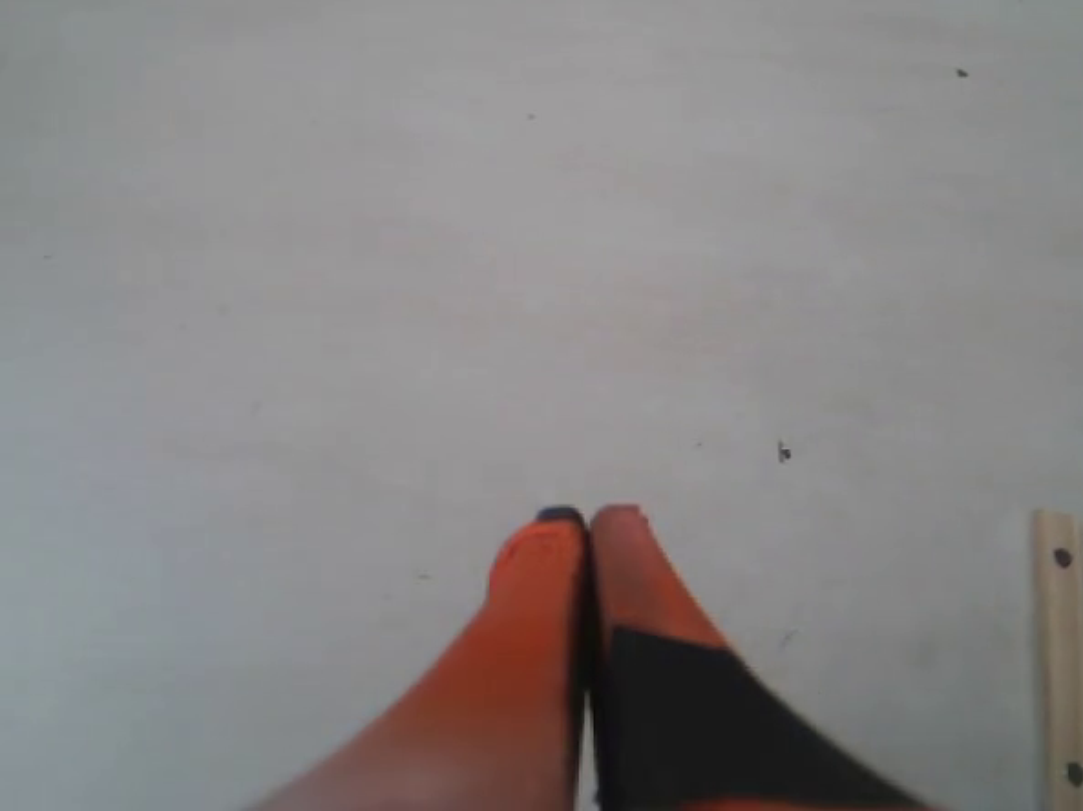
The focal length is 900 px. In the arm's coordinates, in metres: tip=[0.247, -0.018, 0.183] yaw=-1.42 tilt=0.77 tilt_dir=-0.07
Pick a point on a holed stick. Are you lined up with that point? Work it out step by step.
Holed stick: pixel (1065, 654)
Going straight down, the gripper lands at: (463, 651)
Gap right in the picture ≈ 0.219 m
Gap up in the picture ≈ 0.001 m
Picture right, in the arm's axes = (cos(yaw), sin(yaw)) = (cos(-1.42), sin(-1.42)) = (0.150, -0.989)
Picture up, in the arm's axes = (-sin(yaw), cos(yaw)) = (0.989, 0.150)
Move = gap right × picture right + gap up × picture up = 0.219 × (0.150, -0.989) + 0.001 × (0.989, 0.150) = (0.034, -0.216) m
Target = tip + move = (0.247, -0.018) + (0.034, -0.216) = (0.281, -0.234) m
Length of the move = √(0.034² + (-0.216)²) = 0.219 m
Lined up (within 0.02 m)? 0.219 ≥ 0.02, so no
